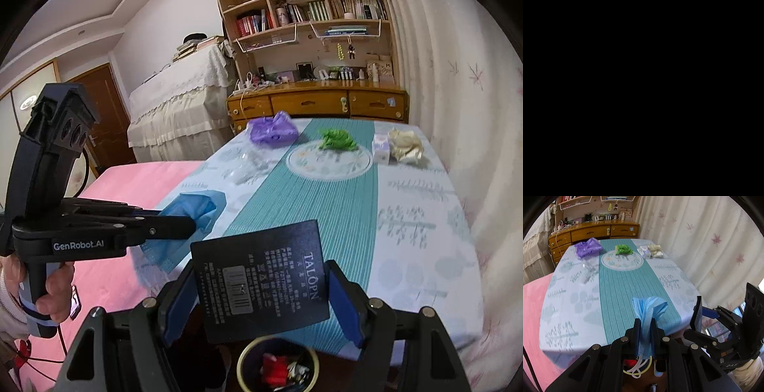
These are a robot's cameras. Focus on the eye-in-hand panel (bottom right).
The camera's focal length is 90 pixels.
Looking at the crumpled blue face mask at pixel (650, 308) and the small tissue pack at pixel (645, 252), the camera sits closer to the crumpled blue face mask.
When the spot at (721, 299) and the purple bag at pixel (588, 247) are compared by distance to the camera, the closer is the spot at (721, 299).
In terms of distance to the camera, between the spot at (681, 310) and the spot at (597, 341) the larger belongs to the spot at (681, 310).
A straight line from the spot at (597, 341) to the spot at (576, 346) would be 6.1 centimetres long.
